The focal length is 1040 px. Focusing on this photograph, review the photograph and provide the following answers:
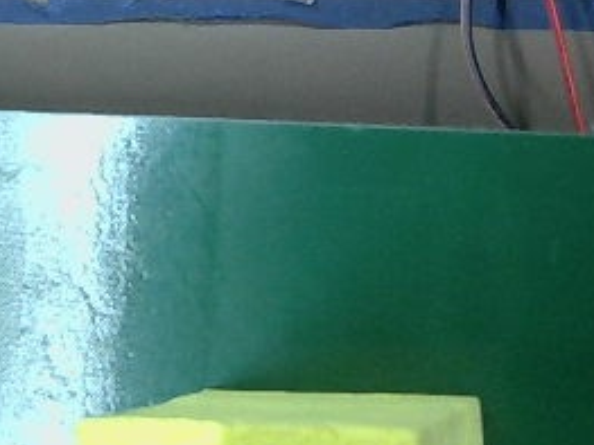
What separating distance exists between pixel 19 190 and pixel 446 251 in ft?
0.339

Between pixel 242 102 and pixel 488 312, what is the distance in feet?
0.382

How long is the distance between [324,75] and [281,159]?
0.244ft

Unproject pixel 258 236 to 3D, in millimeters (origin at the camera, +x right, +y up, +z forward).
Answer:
(-9, -3, 232)

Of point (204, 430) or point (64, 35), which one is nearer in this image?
point (204, 430)

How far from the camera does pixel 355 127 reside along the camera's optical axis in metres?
0.226

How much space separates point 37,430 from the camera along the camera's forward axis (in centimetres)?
24.5

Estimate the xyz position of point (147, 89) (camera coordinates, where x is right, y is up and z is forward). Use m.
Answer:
(-0.045, 0.041, 0.315)

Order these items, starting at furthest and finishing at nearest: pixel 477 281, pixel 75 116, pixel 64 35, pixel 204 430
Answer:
pixel 64 35, pixel 75 116, pixel 477 281, pixel 204 430

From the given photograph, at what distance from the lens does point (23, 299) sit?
24.8 centimetres

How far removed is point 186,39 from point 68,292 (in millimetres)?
100

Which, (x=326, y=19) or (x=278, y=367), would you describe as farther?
(x=326, y=19)

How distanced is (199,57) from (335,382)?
0.124 metres

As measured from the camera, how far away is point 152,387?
238 mm

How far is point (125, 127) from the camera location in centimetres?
24.2

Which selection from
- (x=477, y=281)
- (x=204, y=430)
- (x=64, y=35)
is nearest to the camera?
(x=204, y=430)

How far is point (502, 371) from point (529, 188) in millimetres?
37

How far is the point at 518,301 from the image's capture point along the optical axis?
216 millimetres

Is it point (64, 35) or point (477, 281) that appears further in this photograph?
point (64, 35)

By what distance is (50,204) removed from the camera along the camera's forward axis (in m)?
0.247

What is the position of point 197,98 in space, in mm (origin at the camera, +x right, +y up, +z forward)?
(-30, 37, 310)

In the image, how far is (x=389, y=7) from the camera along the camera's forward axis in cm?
29.4

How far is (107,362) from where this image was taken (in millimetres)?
241
